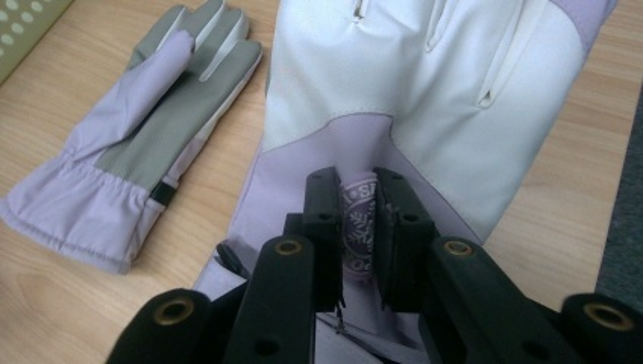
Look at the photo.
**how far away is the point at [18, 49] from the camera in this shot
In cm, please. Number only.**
33.6

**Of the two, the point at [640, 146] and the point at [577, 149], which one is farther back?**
point at [640, 146]

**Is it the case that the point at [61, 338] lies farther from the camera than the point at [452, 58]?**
Yes

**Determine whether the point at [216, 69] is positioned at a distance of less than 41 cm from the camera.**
Yes

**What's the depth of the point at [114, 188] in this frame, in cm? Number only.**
23.8

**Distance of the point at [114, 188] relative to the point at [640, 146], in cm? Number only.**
112.6

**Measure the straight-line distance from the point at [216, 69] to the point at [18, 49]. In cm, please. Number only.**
23.3

